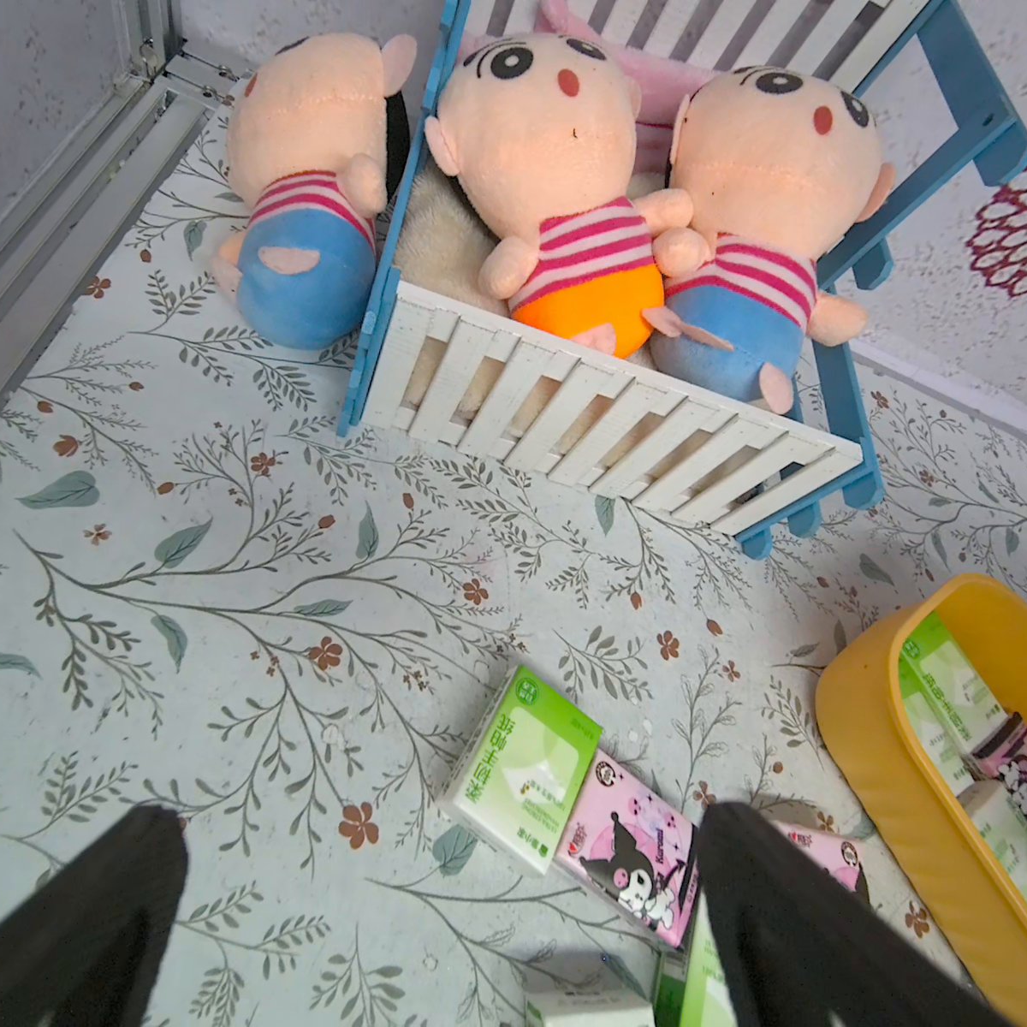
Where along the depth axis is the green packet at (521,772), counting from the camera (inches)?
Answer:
10.4
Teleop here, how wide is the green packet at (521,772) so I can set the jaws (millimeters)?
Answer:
54
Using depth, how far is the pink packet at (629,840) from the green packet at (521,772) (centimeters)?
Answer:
6.5
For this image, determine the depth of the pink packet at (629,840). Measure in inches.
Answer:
10.8
